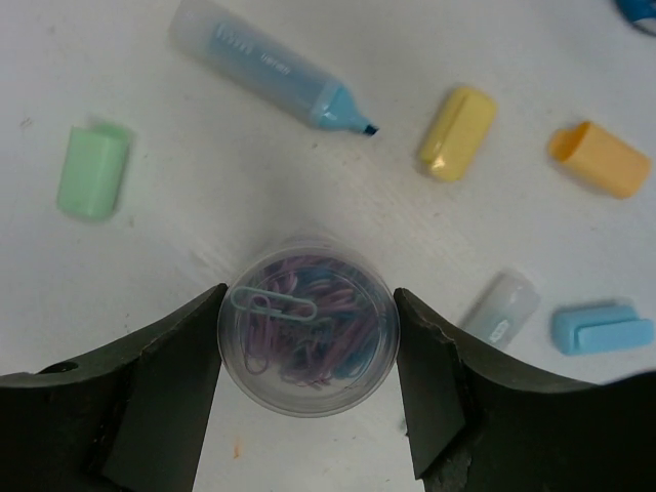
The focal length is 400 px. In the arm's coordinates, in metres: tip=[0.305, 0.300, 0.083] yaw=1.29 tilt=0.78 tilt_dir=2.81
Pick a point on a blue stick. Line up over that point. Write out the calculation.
Blue stick: at (267, 64)
Going straight down, the gripper lands at: (311, 296)
Gap right in the image ≈ -0.020 m
Gap up in the image ≈ 0.097 m
Image right, in the arm's axes = (cos(yaw), sin(yaw)) = (cos(1.29), sin(1.29)) = (0.277, 0.961)
Image up, in the arm's axes = (-sin(yaw), cos(yaw)) = (-0.961, 0.277)
Move = gap right × image right + gap up × image up = -0.020 × (0.277, 0.961) + 0.097 × (-0.961, 0.277) = (-0.099, 0.008) m
Goal = tip + move = (0.305, 0.300) + (-0.099, 0.008) = (0.206, 0.308) m
Distance to move = √((-0.099)² + 0.008²) = 0.099 m
Lined up already (within 0.02 m)? 0.099 ≥ 0.02, so no
